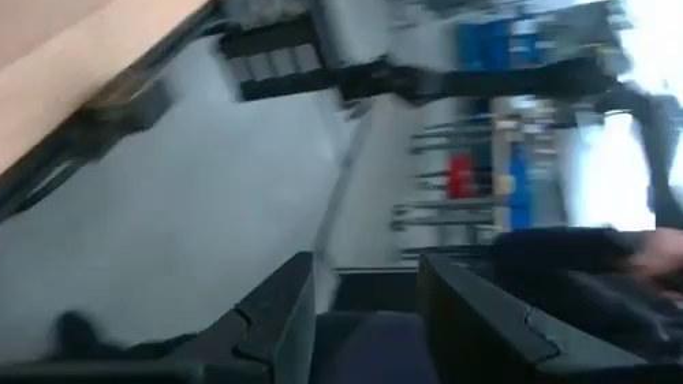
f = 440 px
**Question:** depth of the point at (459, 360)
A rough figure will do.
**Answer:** around 0.08 meters

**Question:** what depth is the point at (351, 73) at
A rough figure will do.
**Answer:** around 0.75 meters

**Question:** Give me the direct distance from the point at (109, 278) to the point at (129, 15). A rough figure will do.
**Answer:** around 1.12 meters

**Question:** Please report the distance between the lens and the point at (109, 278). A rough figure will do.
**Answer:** around 1.28 meters

